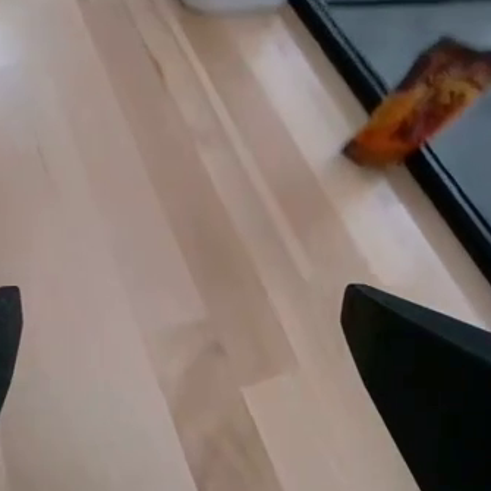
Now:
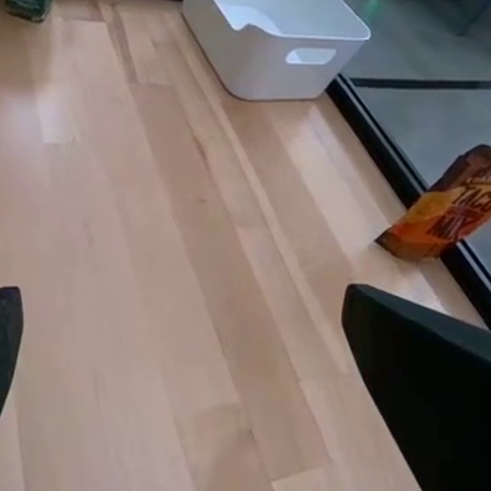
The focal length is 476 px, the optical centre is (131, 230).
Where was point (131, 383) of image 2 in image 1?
[95, 306]
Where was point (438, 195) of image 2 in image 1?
[401, 97]
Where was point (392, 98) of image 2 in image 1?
[360, 16]
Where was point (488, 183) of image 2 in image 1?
[450, 81]
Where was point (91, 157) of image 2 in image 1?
[40, 80]
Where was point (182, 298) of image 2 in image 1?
[144, 219]
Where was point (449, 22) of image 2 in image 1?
out of view
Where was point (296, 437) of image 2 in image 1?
[264, 346]
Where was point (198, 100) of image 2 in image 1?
[153, 14]
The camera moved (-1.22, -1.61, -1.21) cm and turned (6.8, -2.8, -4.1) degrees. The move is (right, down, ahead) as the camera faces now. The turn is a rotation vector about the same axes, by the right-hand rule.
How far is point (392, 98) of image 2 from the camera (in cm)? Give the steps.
Match in image 1: (360, 16)
Lens distortion: small
Corrected for the turn = (360, 16) rotated by (-6.8, 2.8, 4.1) degrees = (391, 93)
Parallax in y = 93 - 98 = -5 px, too small to triangulate
Depth by eye ≈ 231.2 cm
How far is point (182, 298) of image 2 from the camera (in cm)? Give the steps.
Match in image 1: (144, 219)
Lens distortion: small
Corrected for the turn = (144, 219) rotated by (-6.8, 2.8, 4.1) degrees = (166, 277)
Parallax in y = 277 - 298 = -21 px
Pixels from centre = 277 - 230 = 47 px
Depth = (focal length * move down - pixels from centre * move ahead) / parallax = (476 * (-1.61) - 47 * (-1.21)) / (-21) = (-766.36 - (-56.87)) / (-21) = -709.49 / (-21) = 33.8 cm
